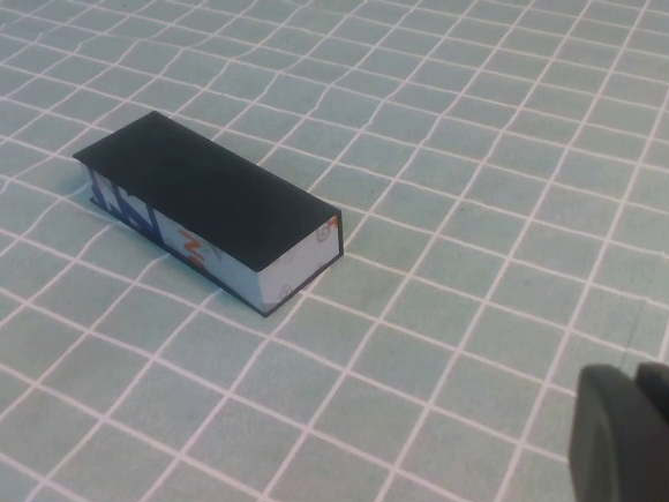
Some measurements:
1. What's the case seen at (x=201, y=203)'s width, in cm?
Best guess: 7.5 cm.
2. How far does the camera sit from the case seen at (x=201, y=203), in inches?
Maybe 16.3 in.
